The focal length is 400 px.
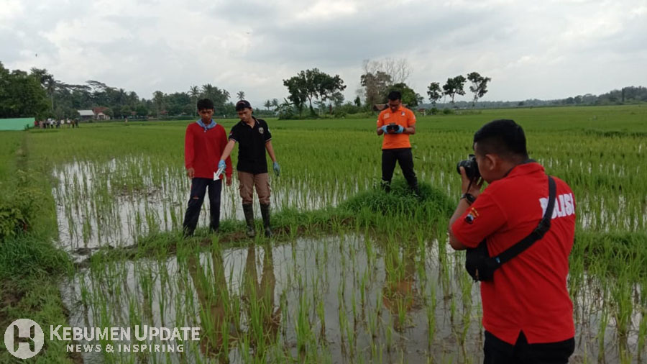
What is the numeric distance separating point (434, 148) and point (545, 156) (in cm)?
286

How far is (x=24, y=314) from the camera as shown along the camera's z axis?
273 cm

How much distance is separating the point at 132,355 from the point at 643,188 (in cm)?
646

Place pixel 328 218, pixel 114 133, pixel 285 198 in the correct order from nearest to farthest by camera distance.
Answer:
pixel 328 218 → pixel 285 198 → pixel 114 133

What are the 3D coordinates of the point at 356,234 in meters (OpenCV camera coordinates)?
(0.37, 0.58, 4.44)

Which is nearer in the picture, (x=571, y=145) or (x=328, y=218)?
(x=328, y=218)

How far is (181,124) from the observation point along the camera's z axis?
138 ft

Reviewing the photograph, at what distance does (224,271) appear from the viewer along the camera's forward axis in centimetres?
362

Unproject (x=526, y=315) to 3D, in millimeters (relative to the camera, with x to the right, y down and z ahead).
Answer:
(682, 448, 1331)

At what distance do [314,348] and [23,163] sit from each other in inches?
475

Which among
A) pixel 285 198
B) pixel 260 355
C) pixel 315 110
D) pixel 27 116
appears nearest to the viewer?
pixel 260 355

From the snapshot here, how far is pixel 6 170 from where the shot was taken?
777 cm

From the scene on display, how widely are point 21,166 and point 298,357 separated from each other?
36.7 feet

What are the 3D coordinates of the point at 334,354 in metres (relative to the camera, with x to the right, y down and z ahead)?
(0.07, 1.02, 2.34)

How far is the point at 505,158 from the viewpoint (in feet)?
4.58

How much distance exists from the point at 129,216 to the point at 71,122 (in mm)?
40317

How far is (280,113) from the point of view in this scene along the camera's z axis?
171ft

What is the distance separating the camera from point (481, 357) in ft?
7.38

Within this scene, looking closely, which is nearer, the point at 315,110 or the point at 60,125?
the point at 60,125

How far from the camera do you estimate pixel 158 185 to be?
7758 millimetres

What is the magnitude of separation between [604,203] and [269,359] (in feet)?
15.4

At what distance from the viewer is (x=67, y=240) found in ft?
15.2

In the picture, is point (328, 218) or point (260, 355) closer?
point (260, 355)
